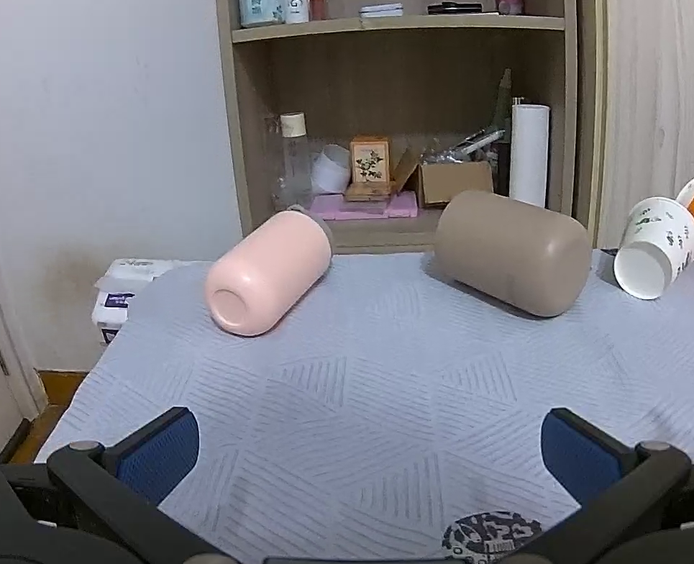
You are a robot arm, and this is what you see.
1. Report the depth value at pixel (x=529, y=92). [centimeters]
The camera is 82.0 cm from pixel (x=529, y=92).
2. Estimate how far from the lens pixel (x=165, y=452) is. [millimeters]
I'd say 120 mm.
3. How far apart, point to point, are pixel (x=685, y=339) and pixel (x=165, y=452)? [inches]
13.7 in or so.
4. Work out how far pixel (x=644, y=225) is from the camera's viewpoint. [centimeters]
About 38.3 cm from the camera.
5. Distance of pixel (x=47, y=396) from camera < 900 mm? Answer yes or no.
No.
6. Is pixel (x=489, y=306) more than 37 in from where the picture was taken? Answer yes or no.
No.
